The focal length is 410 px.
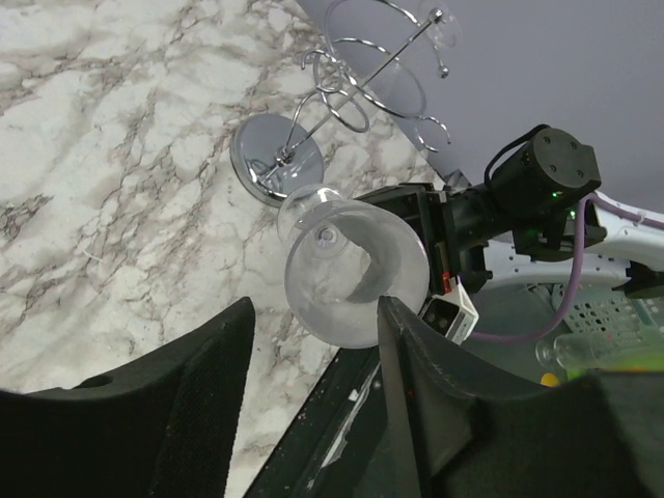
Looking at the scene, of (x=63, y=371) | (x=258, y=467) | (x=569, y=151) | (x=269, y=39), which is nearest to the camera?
(x=569, y=151)

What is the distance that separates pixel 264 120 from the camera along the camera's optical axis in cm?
59.4

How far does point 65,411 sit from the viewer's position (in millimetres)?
43

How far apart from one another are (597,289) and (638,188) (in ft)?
0.75

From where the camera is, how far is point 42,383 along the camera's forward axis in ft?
1.25

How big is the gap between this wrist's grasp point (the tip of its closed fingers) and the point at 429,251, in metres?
0.23

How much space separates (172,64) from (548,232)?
52.1cm

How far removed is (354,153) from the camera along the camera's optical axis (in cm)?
70.9

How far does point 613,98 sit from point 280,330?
618mm

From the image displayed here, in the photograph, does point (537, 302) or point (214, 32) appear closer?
point (214, 32)

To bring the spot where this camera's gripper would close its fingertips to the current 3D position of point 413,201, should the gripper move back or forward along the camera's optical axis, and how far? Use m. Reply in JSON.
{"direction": "forward", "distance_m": 0.199}

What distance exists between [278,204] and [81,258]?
255 millimetres

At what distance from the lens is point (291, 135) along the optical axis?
0.60 m

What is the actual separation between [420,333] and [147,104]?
53.8 centimetres

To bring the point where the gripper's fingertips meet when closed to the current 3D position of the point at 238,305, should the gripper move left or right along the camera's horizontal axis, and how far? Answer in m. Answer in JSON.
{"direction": "left", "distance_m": 0.024}

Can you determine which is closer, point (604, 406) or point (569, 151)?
point (604, 406)

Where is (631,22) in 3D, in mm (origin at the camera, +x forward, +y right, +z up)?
(558, 409, 321)

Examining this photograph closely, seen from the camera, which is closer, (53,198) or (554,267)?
(53,198)

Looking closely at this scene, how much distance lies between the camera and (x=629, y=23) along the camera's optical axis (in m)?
0.56

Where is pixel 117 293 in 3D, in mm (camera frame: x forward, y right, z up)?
(439, -237, -42)

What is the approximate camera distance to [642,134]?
2.092 feet

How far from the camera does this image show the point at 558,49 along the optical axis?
621 mm

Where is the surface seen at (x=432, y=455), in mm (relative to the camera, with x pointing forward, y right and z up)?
(69, 16, -35)

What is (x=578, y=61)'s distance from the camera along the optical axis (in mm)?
619

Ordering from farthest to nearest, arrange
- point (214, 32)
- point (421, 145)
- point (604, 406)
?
point (421, 145) > point (214, 32) > point (604, 406)

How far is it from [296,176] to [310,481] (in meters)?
0.41

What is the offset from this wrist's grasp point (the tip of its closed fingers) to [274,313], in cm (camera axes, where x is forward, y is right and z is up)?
(38.8, -7.4, -6.0)
